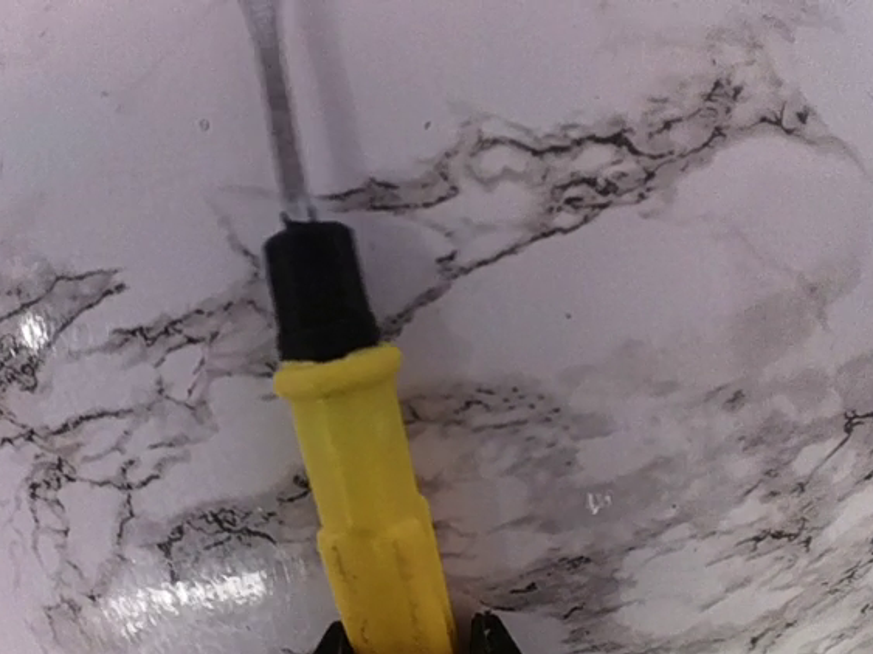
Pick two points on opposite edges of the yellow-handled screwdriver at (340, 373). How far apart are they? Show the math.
True span ≈ 1.9 cm
Endpoints: (275, 387), (401, 362)
Apparent span = sqrt((401 - 275)^2 + (387 - 362)^2) = 128 px
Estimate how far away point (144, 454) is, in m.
0.09
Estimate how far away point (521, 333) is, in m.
0.09
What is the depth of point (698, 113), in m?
0.08
